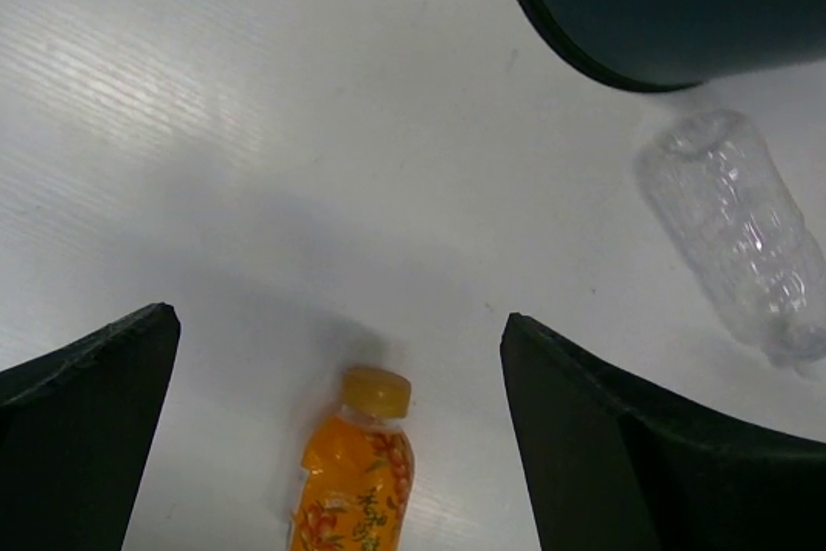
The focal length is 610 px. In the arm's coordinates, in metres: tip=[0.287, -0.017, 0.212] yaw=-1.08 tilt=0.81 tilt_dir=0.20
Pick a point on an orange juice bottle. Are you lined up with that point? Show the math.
Orange juice bottle: at (346, 527)
Going straight down, the gripper lands at: (248, 241)
Gap right in the picture ≈ 0.044 m
Gap up in the picture ≈ -0.149 m
Picture right, in the arm's axes = (cos(yaw), sin(yaw)) = (cos(-1.08), sin(-1.08)) = (0.471, -0.882)
Picture up, in the arm's axes = (-sin(yaw), cos(yaw)) = (0.882, 0.471)
Move = gap right × picture right + gap up × picture up = 0.044 × (0.471, -0.882) + (-0.149) × (0.882, 0.471) = (-0.111, -0.109) m
New position = tip + move = (0.287, -0.017) + (-0.111, -0.109) = (0.176, -0.126) m
Distance to move = √((-0.111)² + (-0.109)²) = 0.156 m
Lined up (within 0.02 m)? 0.156 ≥ 0.02, so no
